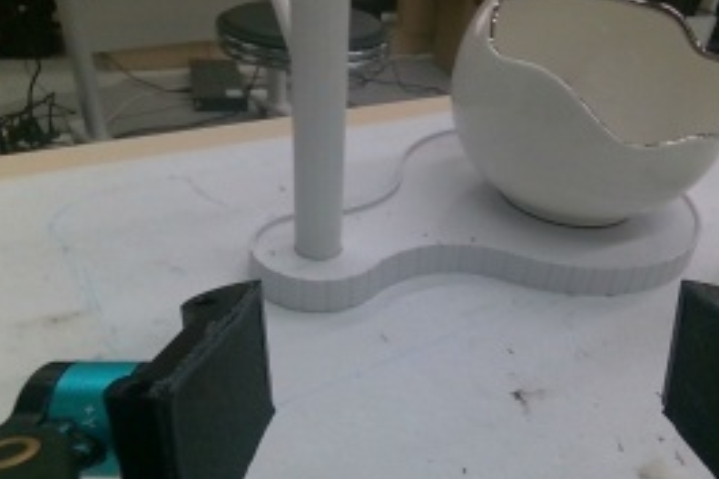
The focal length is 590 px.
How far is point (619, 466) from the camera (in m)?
0.199
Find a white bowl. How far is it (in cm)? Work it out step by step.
Pixel: (578, 159)
Endpoints: (458, 62), (718, 152)
Apparent span = √((718 - 458)² + (152 - 62)²) = 275 px
True span ≈ 12.3 cm
Depth = focal length · true span / apparent span = 590 · 12.3 / 275 = 26.4 cm
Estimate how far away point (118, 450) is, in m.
0.069
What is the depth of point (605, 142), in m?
0.243
